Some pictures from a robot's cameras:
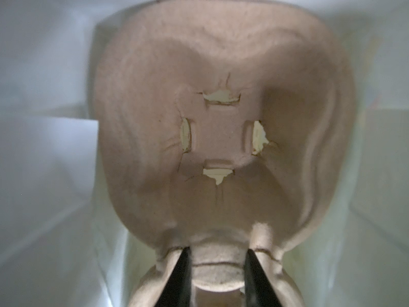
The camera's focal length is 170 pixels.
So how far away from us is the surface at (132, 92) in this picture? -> 3.1 inches
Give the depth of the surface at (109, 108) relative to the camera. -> 3.0 inches
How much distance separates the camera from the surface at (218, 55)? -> 3.0 inches
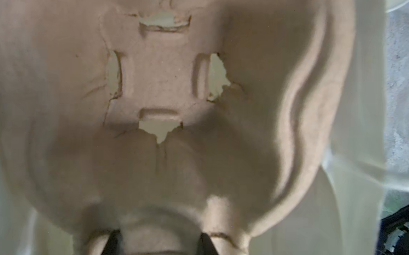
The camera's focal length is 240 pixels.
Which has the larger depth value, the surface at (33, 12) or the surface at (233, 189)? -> The surface at (233, 189)
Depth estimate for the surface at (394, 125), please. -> 17.1 inches
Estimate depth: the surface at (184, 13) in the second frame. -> 3.3 inches
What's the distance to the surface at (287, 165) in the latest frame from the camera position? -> 3.6 inches
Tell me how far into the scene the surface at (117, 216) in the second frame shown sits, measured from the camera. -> 3.4 inches
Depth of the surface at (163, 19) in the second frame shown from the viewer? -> 3.3 inches
